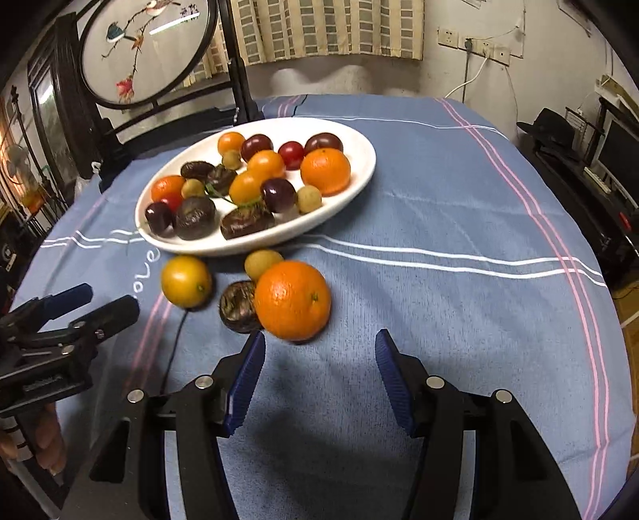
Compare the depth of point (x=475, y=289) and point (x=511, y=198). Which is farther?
point (x=511, y=198)

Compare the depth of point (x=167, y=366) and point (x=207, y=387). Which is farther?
point (x=167, y=366)

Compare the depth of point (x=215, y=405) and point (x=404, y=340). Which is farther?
point (x=404, y=340)

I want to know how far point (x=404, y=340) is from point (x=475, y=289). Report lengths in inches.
2.7

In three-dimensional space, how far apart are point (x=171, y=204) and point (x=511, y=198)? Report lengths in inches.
13.7

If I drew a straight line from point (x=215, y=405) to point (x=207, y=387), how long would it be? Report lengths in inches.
0.3

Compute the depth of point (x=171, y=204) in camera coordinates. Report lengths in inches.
7.6

